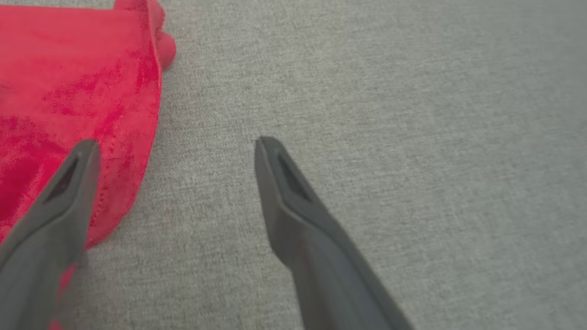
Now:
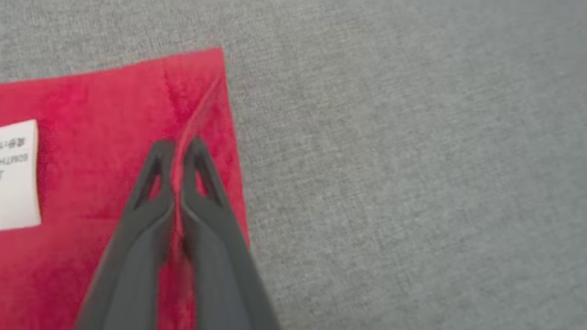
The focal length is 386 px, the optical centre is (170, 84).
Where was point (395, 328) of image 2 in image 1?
[306, 69]
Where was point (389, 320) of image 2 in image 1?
[302, 64]
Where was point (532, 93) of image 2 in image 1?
out of view
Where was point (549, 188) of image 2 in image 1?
[427, 14]
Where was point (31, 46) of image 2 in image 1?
out of view
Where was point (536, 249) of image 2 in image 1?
[416, 43]
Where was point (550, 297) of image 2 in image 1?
[429, 71]
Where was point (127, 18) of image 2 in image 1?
out of view
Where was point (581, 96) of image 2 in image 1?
out of view
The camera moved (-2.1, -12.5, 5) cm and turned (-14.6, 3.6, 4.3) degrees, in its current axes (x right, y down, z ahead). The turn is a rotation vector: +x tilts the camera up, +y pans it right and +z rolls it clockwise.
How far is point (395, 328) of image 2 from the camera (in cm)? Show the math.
In image 1: (306, 69)
Lens distortion: small
Corrected for the turn = (306, 69) rotated by (14.6, -3.6, -4.3) degrees = (280, -41)
Shift in y = -41 - 328 = -369 px
Pixels from centre = -41 - 84 = -125 px
Depth = (focal length * move down - pixels from centre * move ahead) / shift = (386 * (-12.5) - (-125) * 5) / (-369) = (-4825 - (-625)) / (-369) = -4200 / (-369) = 11.4 cm
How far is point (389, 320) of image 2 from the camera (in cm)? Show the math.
In image 1: (302, 64)
Lens distortion: small
Corrected for the turn = (302, 64) rotated by (14.6, -3.6, -4.3) degrees = (276, -46)
Shift in y = -46 - 320 = -366 px
Pixels from centre = -46 - 84 = -130 px
Depth = (focal length * move down - pixels from centre * move ahead) / shift = (386 * (-12.5) - (-130) * 5) / (-366) = (-4825 - (-650)) / (-366) = -4175 / (-366) = 11.4 cm
